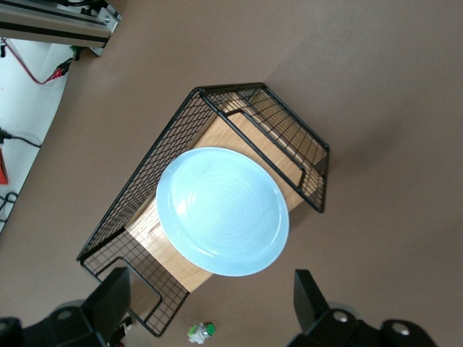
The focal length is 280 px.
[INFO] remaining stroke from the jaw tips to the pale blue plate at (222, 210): 6.7 in
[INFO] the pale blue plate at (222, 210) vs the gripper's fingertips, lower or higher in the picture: higher
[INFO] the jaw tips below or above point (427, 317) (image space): above
